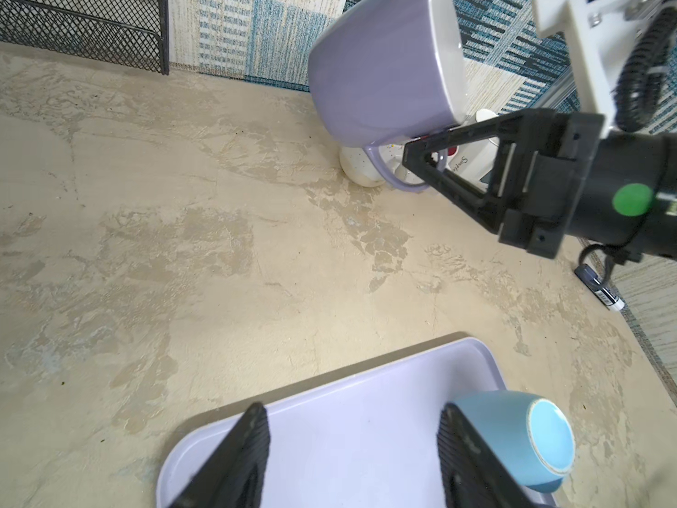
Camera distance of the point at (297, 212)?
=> 41.0 cm
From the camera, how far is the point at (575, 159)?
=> 13.2 cm
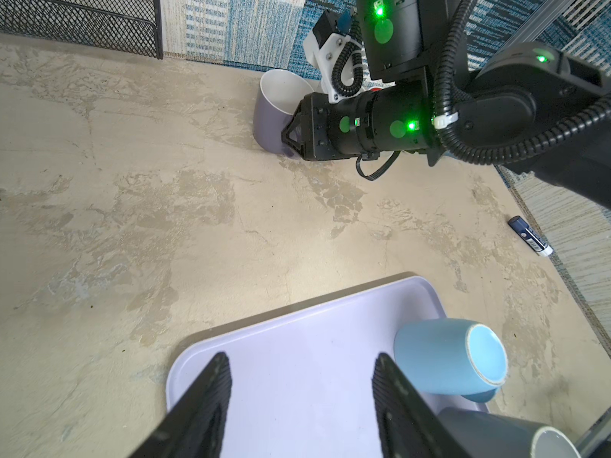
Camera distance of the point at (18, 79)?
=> 32.6 cm
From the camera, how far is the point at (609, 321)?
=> 55.8 cm
